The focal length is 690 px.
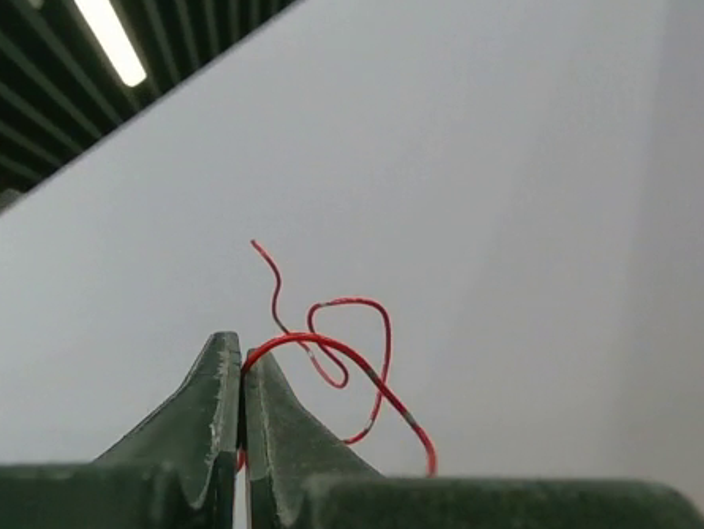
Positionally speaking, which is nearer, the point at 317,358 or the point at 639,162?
the point at 317,358

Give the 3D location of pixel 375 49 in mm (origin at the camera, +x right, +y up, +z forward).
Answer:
(20, 210, 682)

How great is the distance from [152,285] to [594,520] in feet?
2.14

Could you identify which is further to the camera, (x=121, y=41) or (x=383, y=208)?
(x=121, y=41)

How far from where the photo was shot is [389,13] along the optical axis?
68.4 centimetres

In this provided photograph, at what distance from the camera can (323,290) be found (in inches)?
26.39

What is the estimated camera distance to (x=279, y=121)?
2.196ft

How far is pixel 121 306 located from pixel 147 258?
5.4cm

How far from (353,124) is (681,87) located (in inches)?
12.76

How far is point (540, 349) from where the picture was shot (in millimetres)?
697

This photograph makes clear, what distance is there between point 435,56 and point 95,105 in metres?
3.37

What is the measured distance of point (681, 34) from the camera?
72.5 cm

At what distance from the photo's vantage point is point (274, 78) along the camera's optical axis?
2.195 feet

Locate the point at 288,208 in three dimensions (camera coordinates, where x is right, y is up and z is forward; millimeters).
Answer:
(-65, 55, 669)

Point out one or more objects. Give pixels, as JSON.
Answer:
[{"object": "thin red wire", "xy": [340, 358]}]

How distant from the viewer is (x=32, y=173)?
3851mm

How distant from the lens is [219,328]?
662 mm

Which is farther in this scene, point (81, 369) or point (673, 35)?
point (673, 35)
